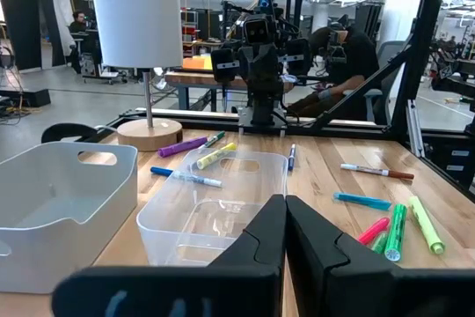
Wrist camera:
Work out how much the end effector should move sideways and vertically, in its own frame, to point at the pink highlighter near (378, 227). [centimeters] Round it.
right: 15 centimeters, down: 16 centimeters
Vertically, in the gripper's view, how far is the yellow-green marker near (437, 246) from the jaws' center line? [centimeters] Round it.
down: 16 centimeters
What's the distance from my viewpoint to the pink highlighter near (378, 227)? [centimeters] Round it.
38 centimeters
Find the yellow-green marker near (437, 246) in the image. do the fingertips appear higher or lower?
higher
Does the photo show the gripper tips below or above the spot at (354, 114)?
below
